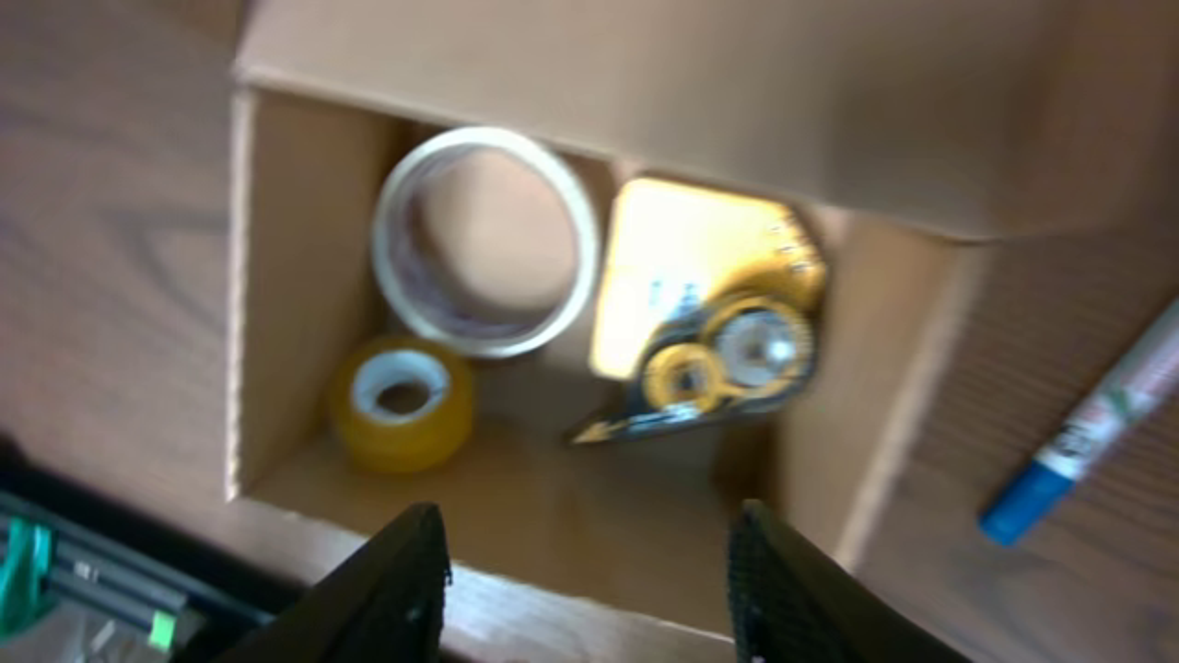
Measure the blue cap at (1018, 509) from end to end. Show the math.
Physical size ≈ 3.8 cm
Opposite edges: (991, 538), (1053, 472)
Size in pixels = sqrt((1053 - 991)^2 + (538 - 472)^2) = 91 px
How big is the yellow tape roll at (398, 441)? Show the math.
Physical size ≈ 5.3 cm
Opposite edges: (330, 405), (472, 405)
Size in pixels = 472 - 330 = 142 px
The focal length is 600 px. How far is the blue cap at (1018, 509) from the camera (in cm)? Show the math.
Distance from the camera = focal length * physical size / size in pixels = 600 * 3.8 / 91 = 25.1 cm
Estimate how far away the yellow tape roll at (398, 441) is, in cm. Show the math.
Distance from the camera = focal length * physical size / size in pixels = 600 * 5.3 / 142 = 22.4 cm
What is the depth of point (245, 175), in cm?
16.3
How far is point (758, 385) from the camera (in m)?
0.223
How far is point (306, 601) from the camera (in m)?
0.063
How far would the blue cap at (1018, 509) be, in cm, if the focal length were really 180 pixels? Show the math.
Distance from the camera = focal length * physical size / size in pixels = 180 * 3.8 / 91 = 7.5 cm
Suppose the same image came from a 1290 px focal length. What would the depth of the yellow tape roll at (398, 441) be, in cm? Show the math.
Distance from the camera = focal length * physical size / size in pixels = 1290 * 5.3 / 142 = 48.1 cm
